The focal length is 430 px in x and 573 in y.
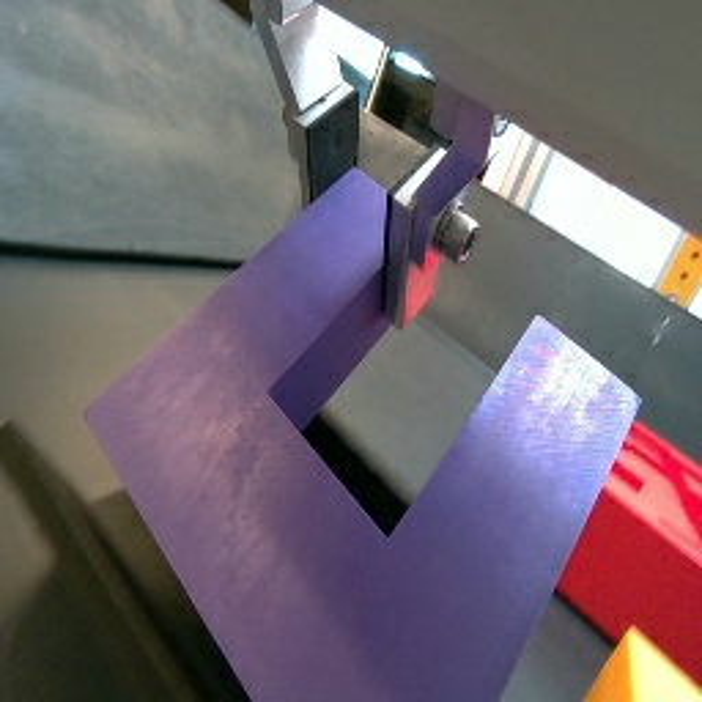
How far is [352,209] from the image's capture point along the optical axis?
0.663 feet

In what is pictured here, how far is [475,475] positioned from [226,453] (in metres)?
0.086

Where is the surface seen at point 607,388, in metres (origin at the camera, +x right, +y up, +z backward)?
(0.099, -0.011, -0.159)

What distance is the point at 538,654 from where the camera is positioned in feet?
0.627

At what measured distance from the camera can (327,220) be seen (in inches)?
7.86

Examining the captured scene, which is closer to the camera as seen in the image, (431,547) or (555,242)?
(431,547)

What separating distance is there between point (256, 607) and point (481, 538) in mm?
71

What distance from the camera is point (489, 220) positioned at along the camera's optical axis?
21.16 inches

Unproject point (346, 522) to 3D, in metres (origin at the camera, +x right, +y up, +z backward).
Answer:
(0.001, -0.042, -0.138)

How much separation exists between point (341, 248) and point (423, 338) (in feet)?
1.024

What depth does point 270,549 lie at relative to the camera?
0.134m

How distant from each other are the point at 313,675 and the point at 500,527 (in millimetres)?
66

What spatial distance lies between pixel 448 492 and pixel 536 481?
1.17 inches

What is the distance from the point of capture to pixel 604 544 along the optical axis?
8.58 inches

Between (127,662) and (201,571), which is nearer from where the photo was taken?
(127,662)

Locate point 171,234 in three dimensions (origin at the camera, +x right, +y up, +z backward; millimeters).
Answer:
(-125, 63, -310)

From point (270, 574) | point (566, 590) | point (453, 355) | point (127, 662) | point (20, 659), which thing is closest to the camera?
point (127, 662)

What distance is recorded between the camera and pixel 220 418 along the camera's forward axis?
0.156 m

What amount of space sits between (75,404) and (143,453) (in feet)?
0.148

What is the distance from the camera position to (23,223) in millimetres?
226

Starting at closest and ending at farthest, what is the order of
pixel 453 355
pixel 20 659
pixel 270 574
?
pixel 20 659
pixel 270 574
pixel 453 355

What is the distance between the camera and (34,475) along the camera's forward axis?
0.309 feet

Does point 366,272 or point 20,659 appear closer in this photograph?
point 20,659
